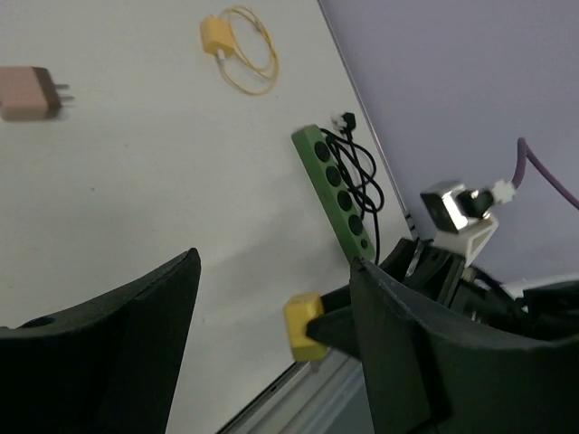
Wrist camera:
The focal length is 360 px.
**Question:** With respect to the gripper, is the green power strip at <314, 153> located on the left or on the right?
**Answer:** right

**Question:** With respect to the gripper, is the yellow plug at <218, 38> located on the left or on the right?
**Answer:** left

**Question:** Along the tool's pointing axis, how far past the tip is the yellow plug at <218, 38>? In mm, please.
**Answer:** 427

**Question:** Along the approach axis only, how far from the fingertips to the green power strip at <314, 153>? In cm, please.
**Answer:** 36.6

